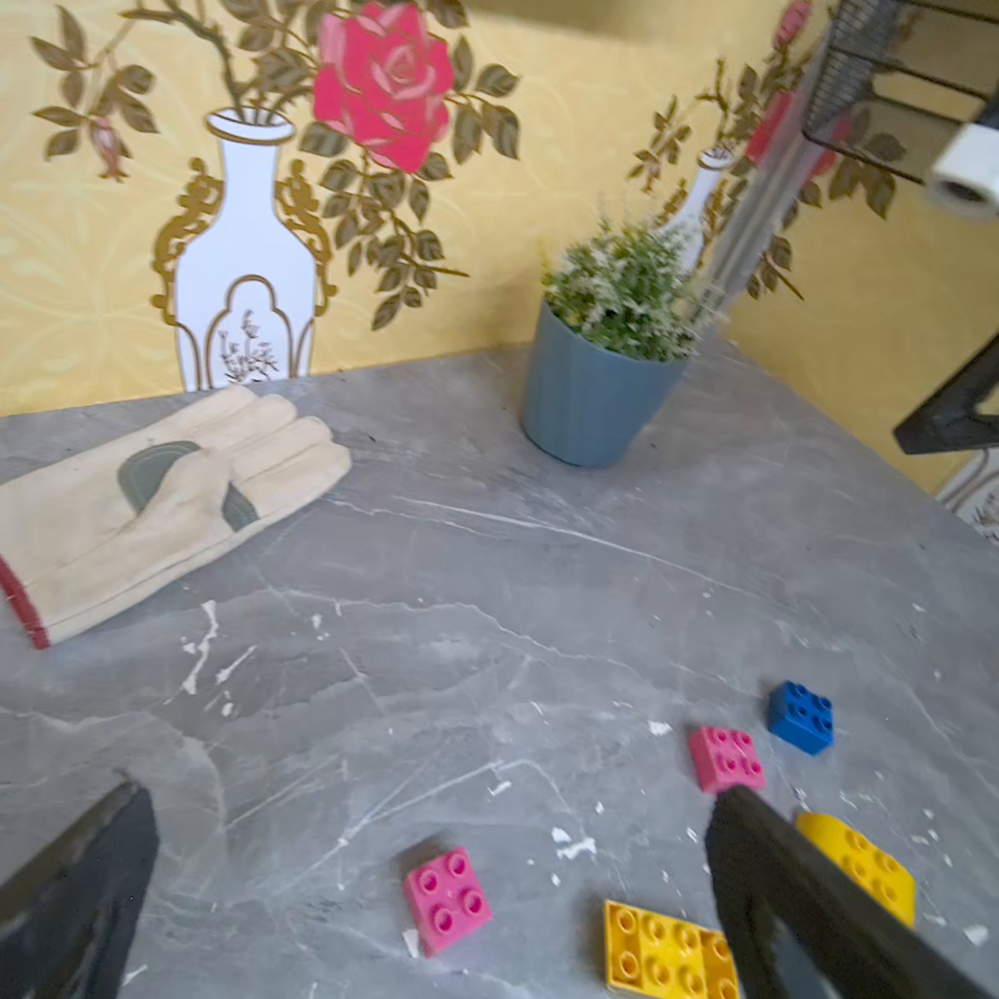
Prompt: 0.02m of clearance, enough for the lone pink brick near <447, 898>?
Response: No.

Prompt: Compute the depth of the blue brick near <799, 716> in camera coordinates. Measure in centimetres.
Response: 37.0cm.

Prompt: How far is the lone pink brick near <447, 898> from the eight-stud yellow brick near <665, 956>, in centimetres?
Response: 10.7cm.

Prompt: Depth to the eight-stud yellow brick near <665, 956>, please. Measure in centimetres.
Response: 27.1cm.

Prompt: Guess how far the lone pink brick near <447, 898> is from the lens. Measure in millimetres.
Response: 268mm.

